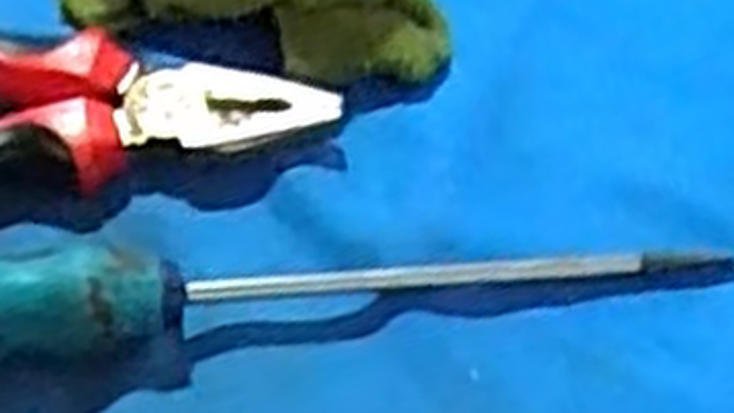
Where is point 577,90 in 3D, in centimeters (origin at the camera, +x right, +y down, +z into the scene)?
(6.0, -3.3, 46.6)

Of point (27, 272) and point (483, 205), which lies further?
point (483, 205)

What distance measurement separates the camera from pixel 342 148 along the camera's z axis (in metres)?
0.438

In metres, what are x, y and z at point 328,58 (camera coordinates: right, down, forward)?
(-0.011, -0.041, 0.452)

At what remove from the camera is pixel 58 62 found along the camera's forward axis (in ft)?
1.409

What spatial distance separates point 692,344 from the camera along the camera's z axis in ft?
1.372

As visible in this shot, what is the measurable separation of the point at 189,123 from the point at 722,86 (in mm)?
154

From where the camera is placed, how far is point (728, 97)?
18.37 inches

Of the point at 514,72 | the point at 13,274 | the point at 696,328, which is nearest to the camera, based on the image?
the point at 13,274

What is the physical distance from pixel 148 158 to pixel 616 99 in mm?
135

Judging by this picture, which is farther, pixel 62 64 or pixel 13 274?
pixel 62 64

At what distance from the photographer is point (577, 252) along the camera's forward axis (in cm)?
42.6

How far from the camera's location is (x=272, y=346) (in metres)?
0.409

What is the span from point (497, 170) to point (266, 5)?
0.078 meters

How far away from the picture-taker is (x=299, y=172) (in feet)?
1.423

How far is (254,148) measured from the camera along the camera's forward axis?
1.408 feet

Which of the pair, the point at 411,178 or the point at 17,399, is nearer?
the point at 17,399

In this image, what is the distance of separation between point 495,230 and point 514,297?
0.070 feet

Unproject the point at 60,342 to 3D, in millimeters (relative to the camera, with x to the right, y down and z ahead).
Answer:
(-73, 32, 386)

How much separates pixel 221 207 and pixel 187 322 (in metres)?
0.039

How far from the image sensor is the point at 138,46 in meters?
0.451

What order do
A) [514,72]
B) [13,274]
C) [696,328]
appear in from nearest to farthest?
[13,274]
[696,328]
[514,72]

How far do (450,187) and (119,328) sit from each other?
10.2 cm
